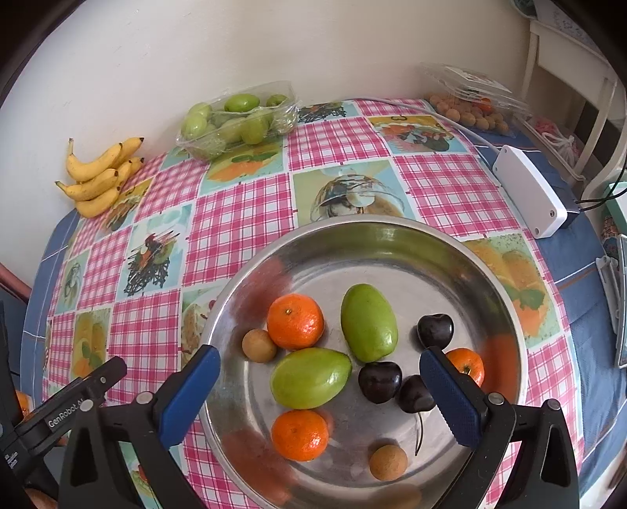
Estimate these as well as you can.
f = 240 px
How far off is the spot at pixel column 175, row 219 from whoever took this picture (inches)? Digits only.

10.4

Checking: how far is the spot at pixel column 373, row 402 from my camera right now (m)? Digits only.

0.142

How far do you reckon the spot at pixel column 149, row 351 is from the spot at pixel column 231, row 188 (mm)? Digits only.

209

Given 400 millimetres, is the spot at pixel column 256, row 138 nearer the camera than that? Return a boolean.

True

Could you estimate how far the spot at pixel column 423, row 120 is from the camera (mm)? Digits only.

297

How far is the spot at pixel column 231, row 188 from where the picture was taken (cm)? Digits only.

26.8

